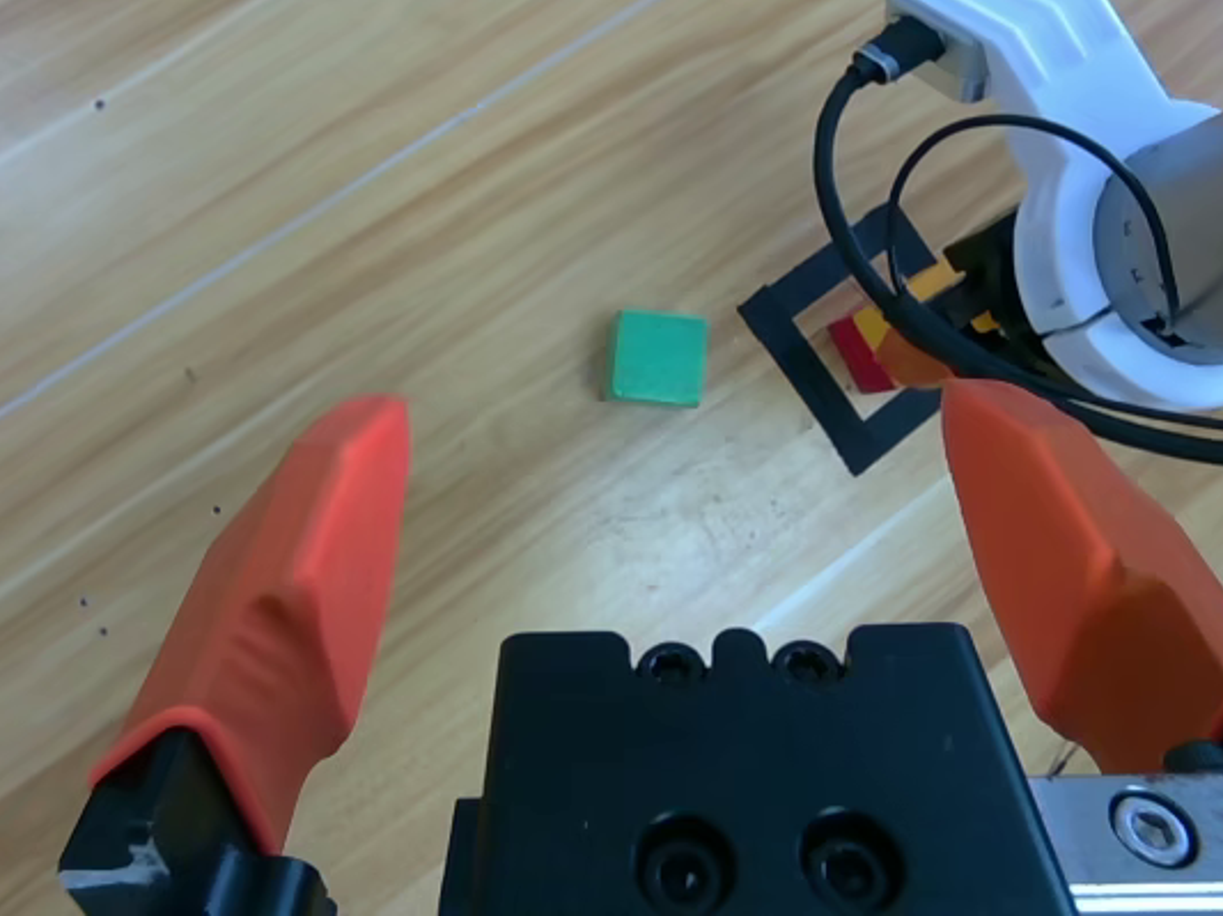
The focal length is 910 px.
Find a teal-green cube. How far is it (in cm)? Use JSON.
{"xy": [657, 352], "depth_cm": 40.1}
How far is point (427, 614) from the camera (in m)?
0.42
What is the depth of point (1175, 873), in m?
0.07
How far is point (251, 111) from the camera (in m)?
0.43
